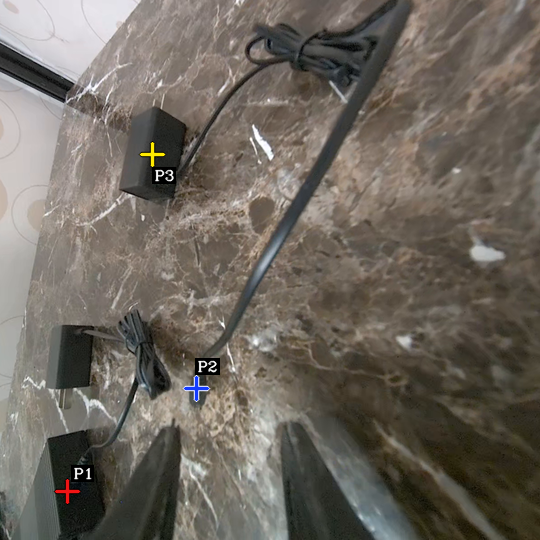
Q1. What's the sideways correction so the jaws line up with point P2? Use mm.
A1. left: 16 millimeters

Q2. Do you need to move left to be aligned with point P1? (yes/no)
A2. yes

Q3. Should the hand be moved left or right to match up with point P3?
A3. left

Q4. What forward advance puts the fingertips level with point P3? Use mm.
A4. 138 millimeters

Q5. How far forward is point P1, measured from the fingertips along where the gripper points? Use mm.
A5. 61 millimeters

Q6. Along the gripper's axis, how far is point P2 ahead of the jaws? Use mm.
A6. 50 millimeters

